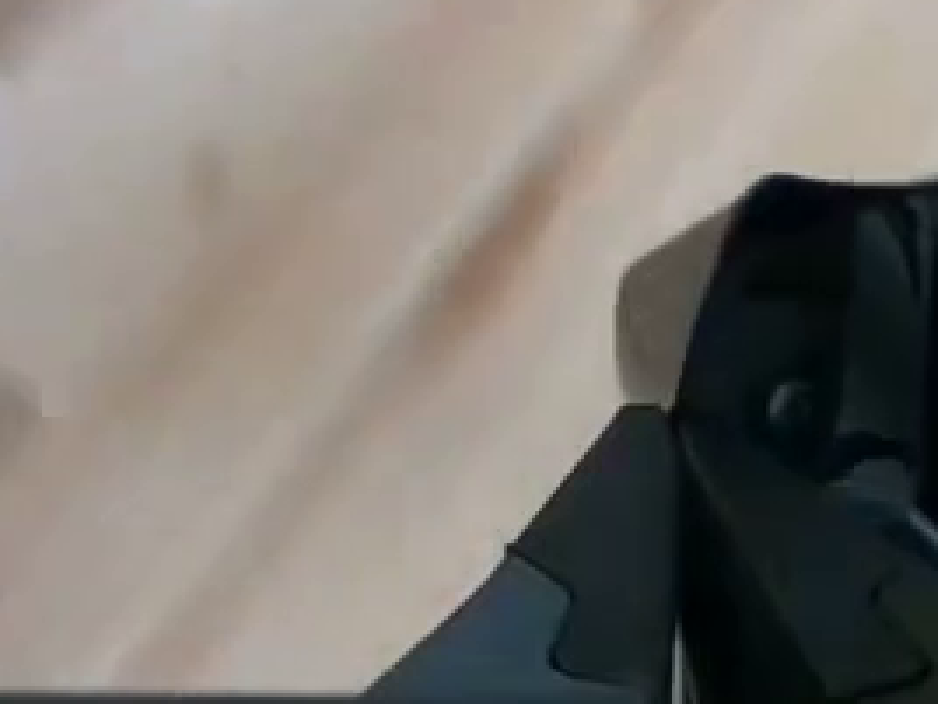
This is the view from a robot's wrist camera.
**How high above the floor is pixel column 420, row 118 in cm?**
0.0

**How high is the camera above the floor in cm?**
21.4

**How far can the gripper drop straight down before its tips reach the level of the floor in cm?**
13.3

